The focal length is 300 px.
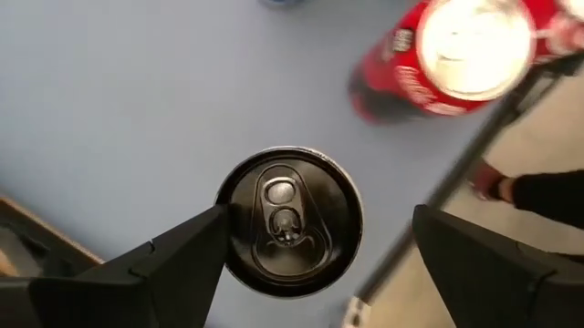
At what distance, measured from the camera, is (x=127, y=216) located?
25.0 centimetres

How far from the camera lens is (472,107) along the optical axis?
5.67 inches

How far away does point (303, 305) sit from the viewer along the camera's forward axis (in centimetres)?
27.0

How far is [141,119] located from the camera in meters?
0.243

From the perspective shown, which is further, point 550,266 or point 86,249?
point 86,249

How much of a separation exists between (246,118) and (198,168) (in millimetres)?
59

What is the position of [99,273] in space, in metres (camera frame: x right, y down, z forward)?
(-0.039, 0.022, 0.059)

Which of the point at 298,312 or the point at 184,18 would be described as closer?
the point at 184,18

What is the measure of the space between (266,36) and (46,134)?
197 millimetres

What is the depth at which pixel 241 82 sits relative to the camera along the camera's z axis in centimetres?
24.6

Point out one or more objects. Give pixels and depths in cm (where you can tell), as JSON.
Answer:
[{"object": "red can", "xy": [447, 55], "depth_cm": 13.9}, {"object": "black-topped can", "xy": [289, 221]}]

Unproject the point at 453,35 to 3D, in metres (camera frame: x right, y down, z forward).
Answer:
(0.075, -0.062, 0.139)

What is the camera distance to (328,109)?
0.835 ft

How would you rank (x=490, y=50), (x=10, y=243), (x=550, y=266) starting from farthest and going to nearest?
1. (x=10, y=243)
2. (x=490, y=50)
3. (x=550, y=266)

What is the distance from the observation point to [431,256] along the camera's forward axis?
0.309 feet

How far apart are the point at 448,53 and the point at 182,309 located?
0.150 metres

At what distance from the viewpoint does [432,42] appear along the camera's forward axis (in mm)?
138

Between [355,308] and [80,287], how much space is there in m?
0.260
